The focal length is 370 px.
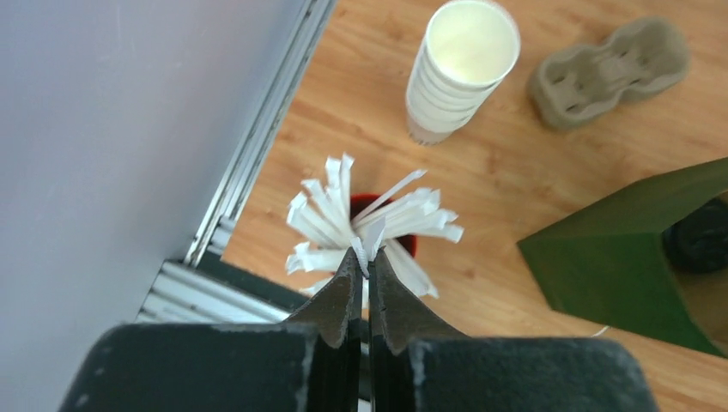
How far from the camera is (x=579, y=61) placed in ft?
1.726

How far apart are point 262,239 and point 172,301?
155mm

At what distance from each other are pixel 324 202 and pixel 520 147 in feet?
1.184

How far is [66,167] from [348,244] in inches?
10.39

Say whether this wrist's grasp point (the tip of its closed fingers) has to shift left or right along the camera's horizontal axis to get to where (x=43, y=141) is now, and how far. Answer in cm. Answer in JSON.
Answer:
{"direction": "left", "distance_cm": 25.4}

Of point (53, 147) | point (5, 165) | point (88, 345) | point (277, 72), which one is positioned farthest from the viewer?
point (277, 72)

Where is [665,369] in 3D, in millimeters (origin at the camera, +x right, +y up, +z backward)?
(427, -232, -531)

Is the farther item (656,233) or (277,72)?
(277,72)

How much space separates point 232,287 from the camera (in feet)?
1.772

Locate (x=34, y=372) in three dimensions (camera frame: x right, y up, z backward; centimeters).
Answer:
(-34.3, -16.7, -37.5)

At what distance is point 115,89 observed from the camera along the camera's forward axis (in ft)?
1.087

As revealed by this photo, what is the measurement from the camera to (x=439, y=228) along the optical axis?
336mm

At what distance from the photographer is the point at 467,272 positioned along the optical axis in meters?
0.544

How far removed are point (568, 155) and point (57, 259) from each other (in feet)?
2.147

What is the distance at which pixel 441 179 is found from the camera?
0.561 meters

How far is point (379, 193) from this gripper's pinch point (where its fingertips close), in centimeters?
40.9

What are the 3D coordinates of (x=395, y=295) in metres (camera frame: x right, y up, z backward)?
(0.006, -0.022, -0.093)

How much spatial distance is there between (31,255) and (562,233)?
1.761 feet

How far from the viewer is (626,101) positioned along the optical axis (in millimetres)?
583

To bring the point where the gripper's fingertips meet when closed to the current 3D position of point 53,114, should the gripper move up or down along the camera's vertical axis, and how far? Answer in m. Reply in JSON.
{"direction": "up", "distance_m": 0.091}

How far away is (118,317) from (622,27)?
0.793 m

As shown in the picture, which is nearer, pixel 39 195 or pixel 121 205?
pixel 39 195

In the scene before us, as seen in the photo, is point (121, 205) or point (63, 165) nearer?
point (63, 165)

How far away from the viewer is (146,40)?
344 millimetres

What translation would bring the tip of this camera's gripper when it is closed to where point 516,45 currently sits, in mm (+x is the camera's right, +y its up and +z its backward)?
(135, 168, -190)

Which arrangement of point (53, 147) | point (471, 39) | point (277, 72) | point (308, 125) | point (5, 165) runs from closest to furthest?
point (5, 165)
point (53, 147)
point (471, 39)
point (308, 125)
point (277, 72)

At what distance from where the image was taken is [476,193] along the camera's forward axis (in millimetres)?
559
